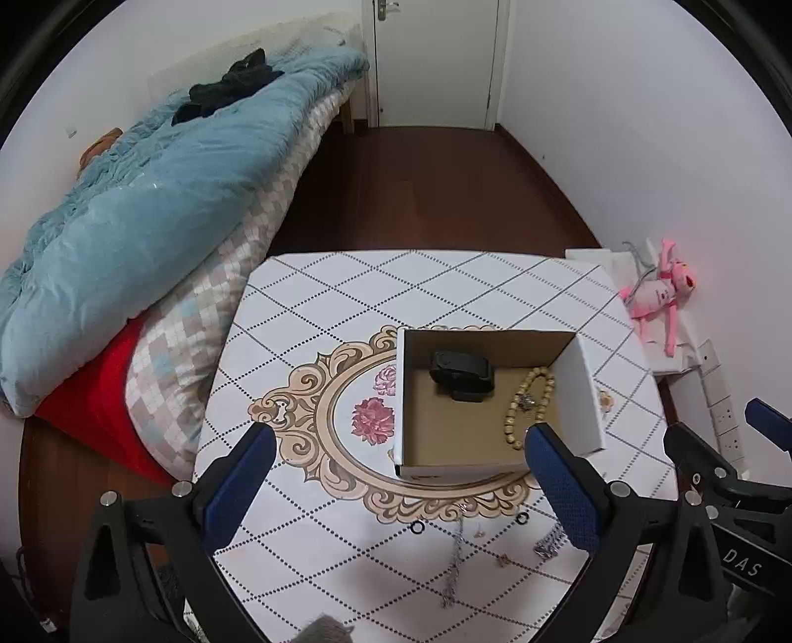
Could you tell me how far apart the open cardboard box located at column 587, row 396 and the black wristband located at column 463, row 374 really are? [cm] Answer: 12.1 cm
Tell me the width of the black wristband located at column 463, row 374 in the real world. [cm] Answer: 6.2 cm
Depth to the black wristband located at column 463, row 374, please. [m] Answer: 0.267 m
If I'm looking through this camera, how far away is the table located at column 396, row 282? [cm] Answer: 38.9 cm
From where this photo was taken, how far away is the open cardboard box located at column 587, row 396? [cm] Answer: 23.8 cm
